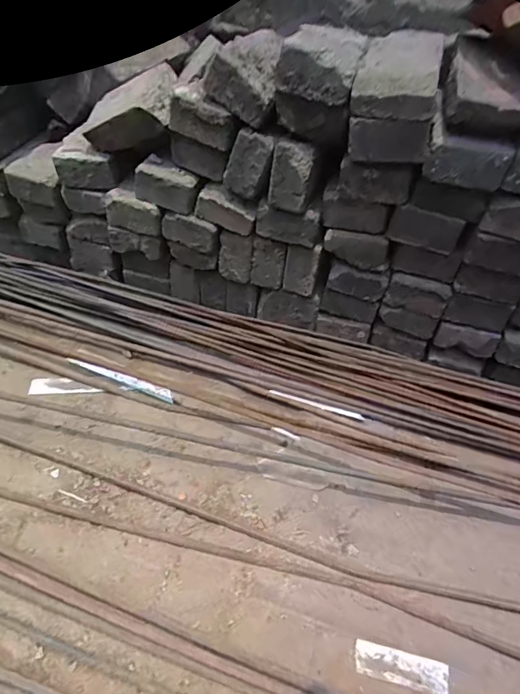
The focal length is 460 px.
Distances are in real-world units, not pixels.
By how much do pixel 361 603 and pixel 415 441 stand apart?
28.0 centimetres

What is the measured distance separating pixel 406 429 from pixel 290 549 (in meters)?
0.29

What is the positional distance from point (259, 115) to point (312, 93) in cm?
8.6

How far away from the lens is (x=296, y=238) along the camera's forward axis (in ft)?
2.56

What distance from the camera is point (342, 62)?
606 mm

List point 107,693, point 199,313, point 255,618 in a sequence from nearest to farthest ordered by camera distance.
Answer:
point 107,693 < point 255,618 < point 199,313

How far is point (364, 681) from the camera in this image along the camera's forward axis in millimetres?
545

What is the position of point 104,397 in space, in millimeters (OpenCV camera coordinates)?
(-266, 87, 793)

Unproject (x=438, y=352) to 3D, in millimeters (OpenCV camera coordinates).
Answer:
(339, 10, 878)

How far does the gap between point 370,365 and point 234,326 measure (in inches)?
10.54

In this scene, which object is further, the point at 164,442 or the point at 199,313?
the point at 199,313

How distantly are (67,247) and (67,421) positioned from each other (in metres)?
0.41

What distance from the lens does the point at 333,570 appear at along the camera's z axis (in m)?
0.62

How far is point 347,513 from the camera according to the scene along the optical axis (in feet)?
2.23

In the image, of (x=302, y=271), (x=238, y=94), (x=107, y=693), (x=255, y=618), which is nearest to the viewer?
(x=107, y=693)

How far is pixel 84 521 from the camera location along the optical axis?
64.3 cm

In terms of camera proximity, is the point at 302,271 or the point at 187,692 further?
the point at 302,271

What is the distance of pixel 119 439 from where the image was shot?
750 mm

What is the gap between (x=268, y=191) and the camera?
74.3 cm

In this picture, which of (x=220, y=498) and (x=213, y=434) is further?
(x=213, y=434)

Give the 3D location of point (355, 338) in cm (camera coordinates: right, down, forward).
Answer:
(18.6, -1.7, 90.2)

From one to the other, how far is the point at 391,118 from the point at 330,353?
1.343 feet

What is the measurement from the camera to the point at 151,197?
2.654ft
